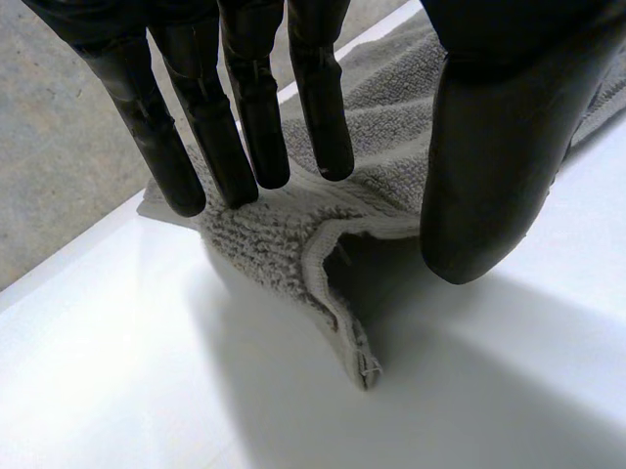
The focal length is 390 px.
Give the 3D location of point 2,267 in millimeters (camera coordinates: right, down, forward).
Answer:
(-432, 41, 527)

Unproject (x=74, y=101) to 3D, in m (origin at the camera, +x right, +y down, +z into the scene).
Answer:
(-0.328, -0.188, 0.521)

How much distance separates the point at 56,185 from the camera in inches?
21.02

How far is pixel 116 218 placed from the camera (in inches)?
21.19

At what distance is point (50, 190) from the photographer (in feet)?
1.747

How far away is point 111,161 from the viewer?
0.560 m

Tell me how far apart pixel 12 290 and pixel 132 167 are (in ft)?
0.750

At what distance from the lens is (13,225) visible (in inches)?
20.55

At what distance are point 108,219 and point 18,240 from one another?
0.392 ft

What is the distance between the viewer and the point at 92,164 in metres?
0.549

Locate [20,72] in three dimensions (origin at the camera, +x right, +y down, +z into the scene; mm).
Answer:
(-376, -212, 487)

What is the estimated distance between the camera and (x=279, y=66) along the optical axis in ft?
2.114

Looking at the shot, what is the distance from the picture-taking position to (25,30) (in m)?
0.481

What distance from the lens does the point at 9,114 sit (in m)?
0.492

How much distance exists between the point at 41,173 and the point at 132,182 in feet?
0.375

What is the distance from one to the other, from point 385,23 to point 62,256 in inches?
25.36

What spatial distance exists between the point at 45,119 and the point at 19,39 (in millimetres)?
96
